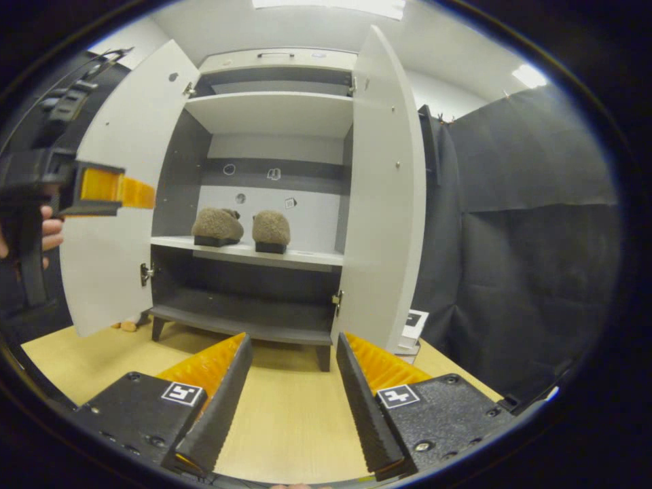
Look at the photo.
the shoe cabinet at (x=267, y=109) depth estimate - 0.501 meters
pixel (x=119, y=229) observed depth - 0.281 meters
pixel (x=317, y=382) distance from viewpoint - 0.390 meters
